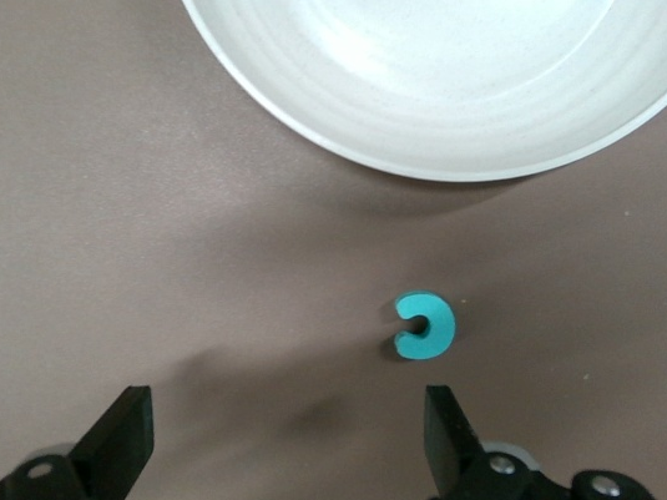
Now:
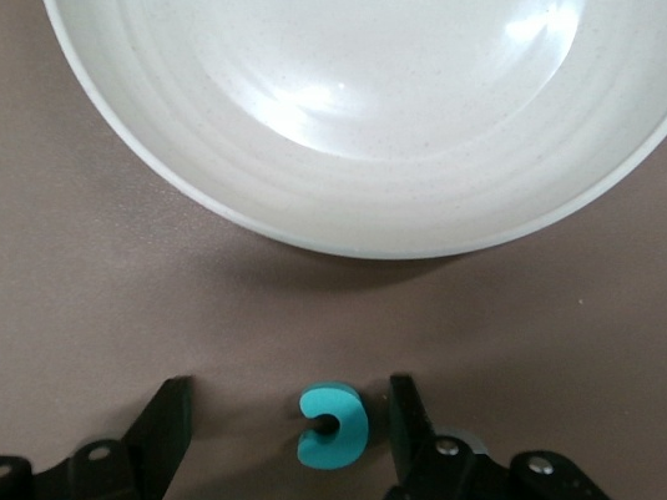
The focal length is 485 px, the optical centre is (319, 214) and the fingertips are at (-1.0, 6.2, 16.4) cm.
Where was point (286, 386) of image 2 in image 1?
[379, 298]
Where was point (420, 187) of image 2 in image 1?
[490, 122]
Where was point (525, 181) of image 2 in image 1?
[581, 112]
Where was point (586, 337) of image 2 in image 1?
[631, 243]
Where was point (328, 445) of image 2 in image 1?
[423, 340]
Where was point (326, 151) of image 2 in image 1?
[406, 95]
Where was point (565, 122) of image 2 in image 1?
[614, 58]
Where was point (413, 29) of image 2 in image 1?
out of view
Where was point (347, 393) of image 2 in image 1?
[435, 297]
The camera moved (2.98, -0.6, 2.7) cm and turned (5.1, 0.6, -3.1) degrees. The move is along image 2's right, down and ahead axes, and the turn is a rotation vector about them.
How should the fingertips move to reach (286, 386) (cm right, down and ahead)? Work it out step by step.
In image 1: (379, 298)
Lens distortion: small
Without the rotation = (379, 298) rotated by (-5.1, -0.6, 3.1) degrees = (369, 346)
Disparity in x = 369 - 286 = 83 px
Pixels from centre = 369 - 319 = 50 px
Depth = (focal length × move right - pixels from centre × move ahead) / disparity = (485 × 2.98 - 50 × 2.7) / 83 = (1445.3 - 135) / 83 = 1310.3 / 83 = 15.8 cm
Right of the camera = (x - centre x) × depth / focal length = (286 - 319) × 15.8 / 485 = -1.1 cm
Down from the camera = (y - centre y) × depth / focal length = (386 - 214) × 15.8 / 485 = 5.6 cm
Offset = (right, down, depth) - fingertips = (-1.1, 5.6, 15.8) - (-1.0, 6.2, 16.4) = (-0.1, -0.6, -0.6) cm
Between the fingers? yes
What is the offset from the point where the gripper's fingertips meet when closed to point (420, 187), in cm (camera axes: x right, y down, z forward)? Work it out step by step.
In image 1: (490, 122)
Lens distortion: small
Without the rotation = (490, 122) rotated by (-5.1, -0.6, 3.1) degrees = (486, 175)
Disparity in x = 486 - 420 = 66 px
Pixels from centre = 486 - 319 = 167 px
Depth = (focal length × move right - pixels from centre × move ahead) / disparity = (485 × 2.98 - 167 × 2.7) / 66 = (1445.3 - 450.9) / 66 = 994.4 / 66 = 15.1 cm
Right of the camera = (x - centre x) × depth / focal length = (420 - 319) × 15.1 / 485 = 3.1 cm
Down from the camera = (y - centre y) × depth / focal length = (187 - 214) × 15.1 / 485 = -0.8 cm
Offset = (right, down, depth) - fingertips = (3.1, -0.8, 15.1) - (-1.0, 6.2, 16.4) = (4.1, -7.0, -1.3) cm
Between the fingers? no
